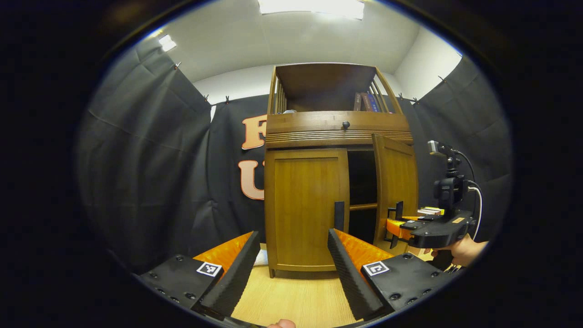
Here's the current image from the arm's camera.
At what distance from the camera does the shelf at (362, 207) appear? About 442 millimeters.
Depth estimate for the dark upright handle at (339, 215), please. About 407 millimeters.
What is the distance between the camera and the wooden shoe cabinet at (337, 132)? About 484 millimeters.
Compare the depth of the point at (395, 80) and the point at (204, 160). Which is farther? The point at (395, 80).
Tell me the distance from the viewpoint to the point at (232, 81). About 2029 millimeters.
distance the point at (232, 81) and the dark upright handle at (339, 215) About 2769 millimeters.
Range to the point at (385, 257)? About 72 millimeters.
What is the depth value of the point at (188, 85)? About 792 millimeters.
